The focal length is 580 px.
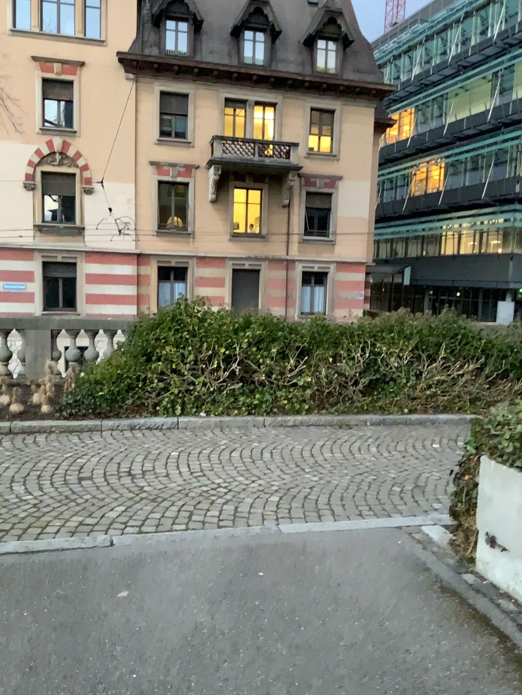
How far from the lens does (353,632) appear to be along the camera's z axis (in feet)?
8.60

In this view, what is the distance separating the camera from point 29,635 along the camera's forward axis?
8.21ft

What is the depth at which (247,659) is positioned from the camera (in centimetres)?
232

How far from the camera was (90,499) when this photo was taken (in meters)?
4.33

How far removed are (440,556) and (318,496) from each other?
4.42 feet

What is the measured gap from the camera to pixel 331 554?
3.39 m

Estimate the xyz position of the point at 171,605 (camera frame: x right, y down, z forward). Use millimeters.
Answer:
(-432, 1295, 2801)

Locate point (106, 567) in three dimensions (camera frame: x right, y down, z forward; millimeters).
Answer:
(-844, 1250, 3154)

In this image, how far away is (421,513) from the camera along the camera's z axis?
4398 millimetres

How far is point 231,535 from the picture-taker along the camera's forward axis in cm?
365

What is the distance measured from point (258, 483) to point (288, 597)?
1.77 metres

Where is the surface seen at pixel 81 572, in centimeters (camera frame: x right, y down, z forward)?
(-96, 125, 309)

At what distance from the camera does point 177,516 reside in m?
4.08

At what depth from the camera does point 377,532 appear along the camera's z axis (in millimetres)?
3715
